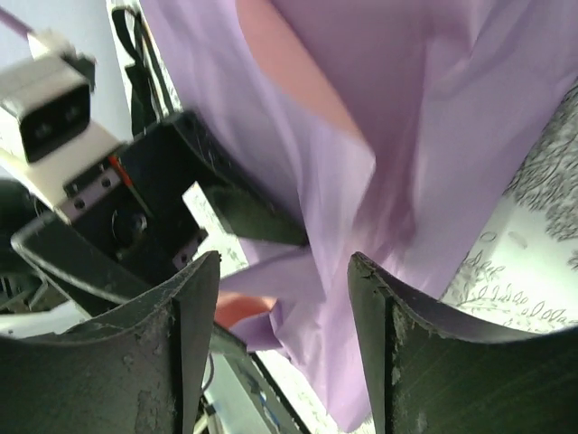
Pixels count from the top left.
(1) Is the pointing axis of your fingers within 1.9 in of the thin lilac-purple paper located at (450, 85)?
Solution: no
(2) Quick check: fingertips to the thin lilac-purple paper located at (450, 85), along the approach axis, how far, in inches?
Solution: 2 in
